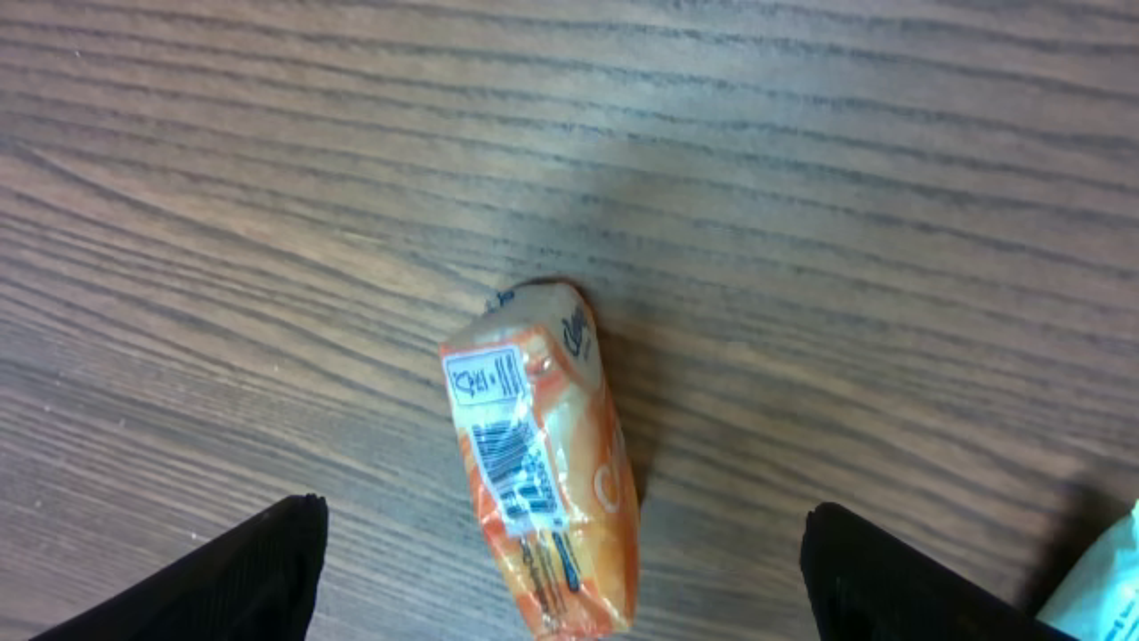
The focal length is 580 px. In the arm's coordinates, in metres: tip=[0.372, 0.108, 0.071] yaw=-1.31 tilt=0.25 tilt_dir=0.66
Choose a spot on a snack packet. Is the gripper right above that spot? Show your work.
Snack packet: at (527, 390)
Spot straight below the gripper: (576, 462)
Error right in the image ≈ -0.010 m
Error up in the image ≈ 0.015 m
Image right, in the arm's axes = (cos(yaw), sin(yaw)) = (cos(-1.31), sin(-1.31)) = (0.258, -0.966)
Image up, in the arm's axes = (-sin(yaw), cos(yaw)) = (0.966, 0.258)
Move = error right * image right + error up * image up = -0.010 * (0.258, -0.966) + 0.015 * (0.966, 0.258) = (0.012, 0.014) m
Goal = tip + move = (0.372, 0.108) + (0.012, 0.014) = (0.384, 0.122) m
Length of the move = sqrt(0.012^2 + 0.014^2) = 0.018 m
Lined up (within 0.02 m)? 0.018 < 0.02, so yes
